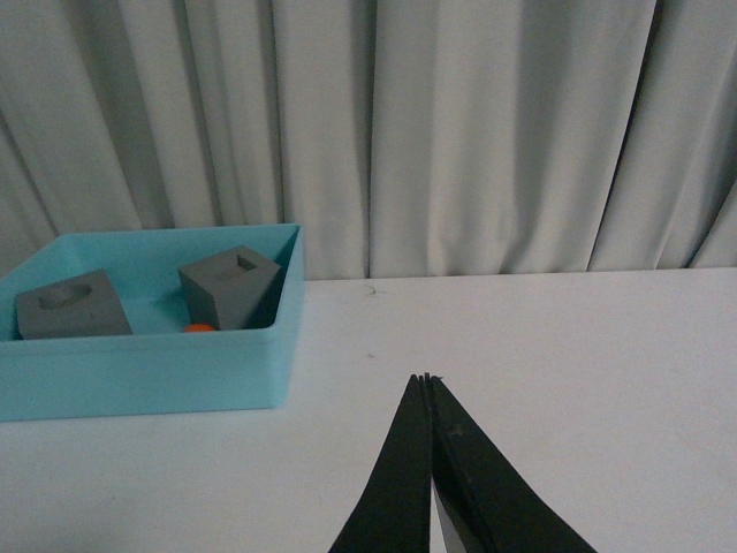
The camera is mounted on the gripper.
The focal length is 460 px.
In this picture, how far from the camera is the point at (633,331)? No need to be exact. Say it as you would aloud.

Fifty-eight centimetres

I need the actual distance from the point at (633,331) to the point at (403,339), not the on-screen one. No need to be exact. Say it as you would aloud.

Thirty centimetres

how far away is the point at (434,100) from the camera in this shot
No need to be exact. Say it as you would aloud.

Fifty-four centimetres

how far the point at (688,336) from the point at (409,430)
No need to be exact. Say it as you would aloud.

Sixty-three centimetres

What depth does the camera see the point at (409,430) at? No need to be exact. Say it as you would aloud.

Eight centimetres

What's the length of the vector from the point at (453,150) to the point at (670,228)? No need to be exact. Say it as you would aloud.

Thirty-five centimetres

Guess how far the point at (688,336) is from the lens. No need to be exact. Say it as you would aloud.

Fifty-seven centimetres

